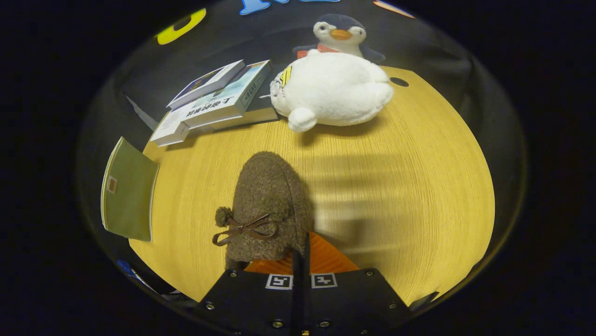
Let me know the depth of the spot at (399, 200). (in cm) Use a full sentence.
The range from the camera to the spot at (399, 200) is 17.7 cm.
Quick one: depth of the spot at (204, 155)? (in cm) Use a full sentence.
From the viewpoint of this photo, the spot at (204, 155) is 27.9 cm away.
Which object, the spot at (308, 186) or the spot at (376, 237), has more distance to the camera? Use a full sentence.
In this photo, of the spot at (308, 186) and the spot at (376, 237), the more distant one is the spot at (308, 186).
Checking: how far is the spot at (326, 226) from my camera right now? (in cm) Use a full sentence.
In this image, the depth of the spot at (326, 226) is roughly 18.3 cm.
Roughly how far is the spot at (204, 155) from the spot at (399, 200) in the actual scene? (in cm) Use a full sentence.
The distance from the spot at (204, 155) to the spot at (399, 200) is 36.9 cm.
Camera-to-spot at (252, 89) range? (in cm) Use a full sentence.
The image puts the spot at (252, 89) at a depth of 25.5 cm.
